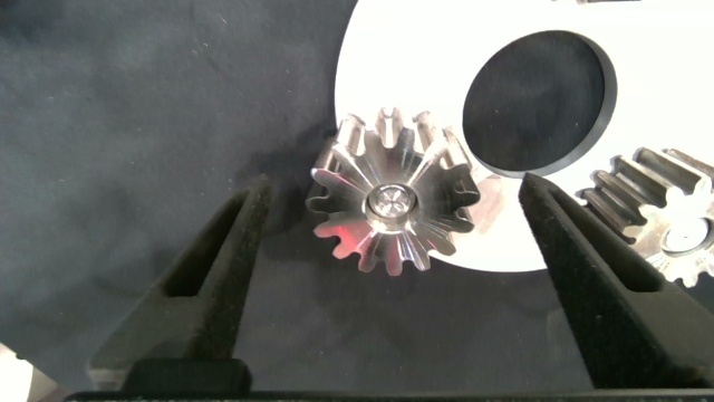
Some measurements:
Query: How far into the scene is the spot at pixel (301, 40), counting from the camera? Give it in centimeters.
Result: I'd estimate 12.4 centimeters.
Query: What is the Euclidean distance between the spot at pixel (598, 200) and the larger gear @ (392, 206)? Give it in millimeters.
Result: Best guess: 75 millimeters.
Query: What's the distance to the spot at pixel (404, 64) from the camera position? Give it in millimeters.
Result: Depth: 118 millimeters.
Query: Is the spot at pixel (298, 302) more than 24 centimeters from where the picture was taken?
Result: Nope.
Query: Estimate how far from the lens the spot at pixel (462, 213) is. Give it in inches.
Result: 4.2 inches.
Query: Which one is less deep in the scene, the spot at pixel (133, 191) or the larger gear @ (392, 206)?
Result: The larger gear @ (392, 206) sits closer.
